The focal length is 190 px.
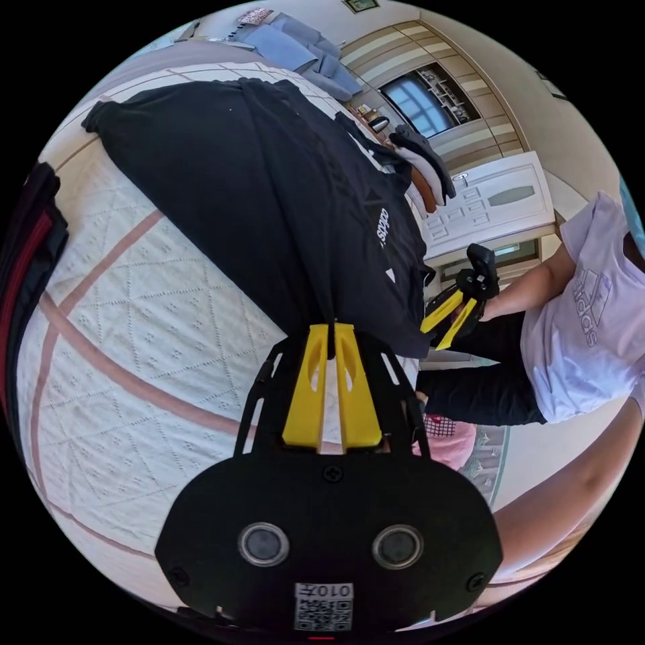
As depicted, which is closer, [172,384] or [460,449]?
[172,384]

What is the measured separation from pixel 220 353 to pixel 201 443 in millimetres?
72

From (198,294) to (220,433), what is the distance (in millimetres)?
107

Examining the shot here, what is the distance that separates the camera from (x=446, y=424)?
28.97 inches

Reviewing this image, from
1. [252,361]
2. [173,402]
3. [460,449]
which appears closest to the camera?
[173,402]

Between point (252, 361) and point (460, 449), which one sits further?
point (460, 449)

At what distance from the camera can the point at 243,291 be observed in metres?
0.150

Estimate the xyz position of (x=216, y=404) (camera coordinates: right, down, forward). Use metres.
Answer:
(-0.081, 0.057, 0.122)

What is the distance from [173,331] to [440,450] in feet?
3.384

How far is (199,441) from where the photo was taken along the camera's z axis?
0.350 ft

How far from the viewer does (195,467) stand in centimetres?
9.9

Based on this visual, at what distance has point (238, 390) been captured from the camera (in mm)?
136

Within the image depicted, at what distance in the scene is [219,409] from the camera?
123 mm

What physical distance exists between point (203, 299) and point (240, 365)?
59mm

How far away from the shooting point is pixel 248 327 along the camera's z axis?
0.491 ft

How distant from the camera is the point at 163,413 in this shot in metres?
0.095

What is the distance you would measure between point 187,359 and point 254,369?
0.179 ft

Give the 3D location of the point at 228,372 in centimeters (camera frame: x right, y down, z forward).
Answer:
(-7.4, 3.3, 13.3)

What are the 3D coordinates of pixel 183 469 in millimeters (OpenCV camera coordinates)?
(-104, 103, 92)

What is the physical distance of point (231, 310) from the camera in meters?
0.141

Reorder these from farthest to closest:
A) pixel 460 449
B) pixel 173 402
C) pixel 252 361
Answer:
pixel 460 449
pixel 252 361
pixel 173 402

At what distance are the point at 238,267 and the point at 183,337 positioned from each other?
71 mm
